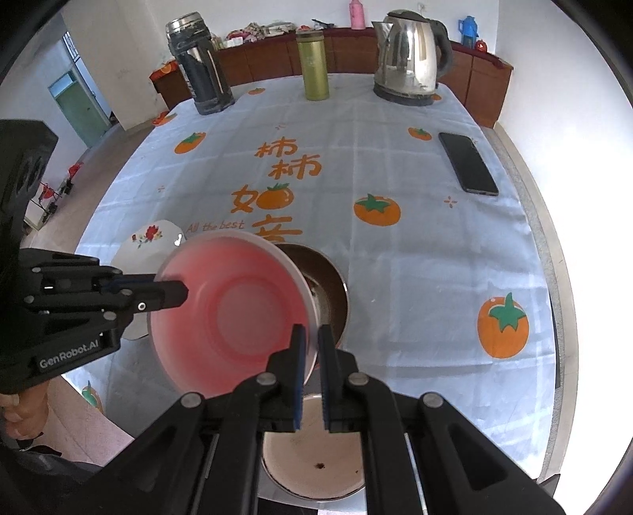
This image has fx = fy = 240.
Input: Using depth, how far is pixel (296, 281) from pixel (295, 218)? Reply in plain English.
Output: I'd say 0.213 meters.
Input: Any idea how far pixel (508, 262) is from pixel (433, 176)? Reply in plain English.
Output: I get 0.178 meters.
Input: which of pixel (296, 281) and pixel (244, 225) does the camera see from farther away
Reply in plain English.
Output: Probably pixel (244, 225).
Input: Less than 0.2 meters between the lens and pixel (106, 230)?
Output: No
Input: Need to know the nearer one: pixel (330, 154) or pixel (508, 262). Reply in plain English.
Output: Going with pixel (508, 262).
